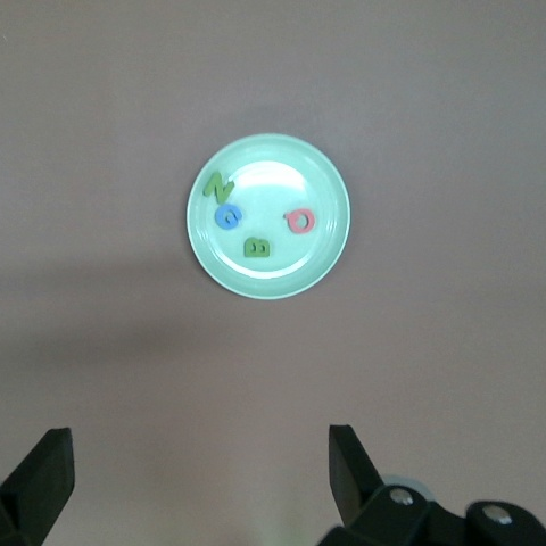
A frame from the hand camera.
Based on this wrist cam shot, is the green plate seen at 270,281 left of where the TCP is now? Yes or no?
No.
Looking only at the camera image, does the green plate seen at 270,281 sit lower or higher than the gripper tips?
Higher.
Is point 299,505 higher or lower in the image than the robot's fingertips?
Lower.
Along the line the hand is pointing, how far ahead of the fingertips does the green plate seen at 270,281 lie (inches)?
15.6
